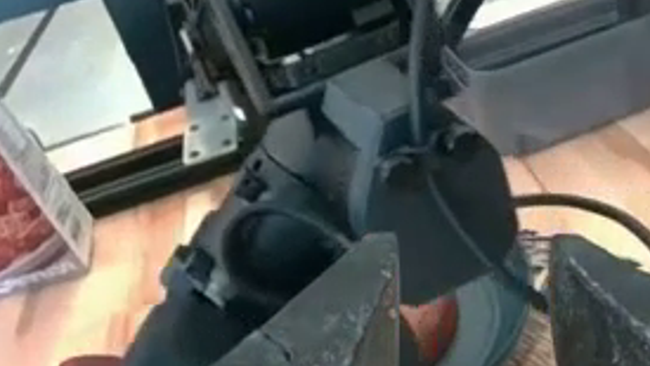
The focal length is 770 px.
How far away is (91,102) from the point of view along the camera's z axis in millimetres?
3008

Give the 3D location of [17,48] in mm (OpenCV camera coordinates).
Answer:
(-1390, -621, 3614)

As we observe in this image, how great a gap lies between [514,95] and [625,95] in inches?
3.48

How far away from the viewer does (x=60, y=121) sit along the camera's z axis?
2.958 metres

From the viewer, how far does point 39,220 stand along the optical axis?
1.970 feet

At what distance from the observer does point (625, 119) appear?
1.927 ft

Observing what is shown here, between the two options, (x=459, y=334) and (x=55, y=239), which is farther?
(x=55, y=239)

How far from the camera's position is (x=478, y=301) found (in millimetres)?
453

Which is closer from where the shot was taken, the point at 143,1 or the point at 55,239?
the point at 55,239

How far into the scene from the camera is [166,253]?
0.630m

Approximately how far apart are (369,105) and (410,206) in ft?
0.119

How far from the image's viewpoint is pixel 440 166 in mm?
253

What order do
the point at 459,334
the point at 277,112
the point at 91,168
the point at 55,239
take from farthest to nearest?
the point at 91,168, the point at 55,239, the point at 459,334, the point at 277,112

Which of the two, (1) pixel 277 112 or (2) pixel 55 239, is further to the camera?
(2) pixel 55 239

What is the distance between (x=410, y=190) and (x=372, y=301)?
0.564 feet

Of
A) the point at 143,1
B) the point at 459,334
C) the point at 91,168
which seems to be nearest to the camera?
the point at 459,334

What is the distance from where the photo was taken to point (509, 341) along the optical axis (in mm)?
388

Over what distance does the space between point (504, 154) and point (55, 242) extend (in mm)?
355

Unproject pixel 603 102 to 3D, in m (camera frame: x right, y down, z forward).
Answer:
(0.209, -0.060, 0.551)

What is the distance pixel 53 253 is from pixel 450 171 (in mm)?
449

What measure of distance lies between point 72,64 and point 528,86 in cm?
317.0

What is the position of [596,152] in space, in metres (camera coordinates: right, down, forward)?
(0.207, -0.023, 0.565)

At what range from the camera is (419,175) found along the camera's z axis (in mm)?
251
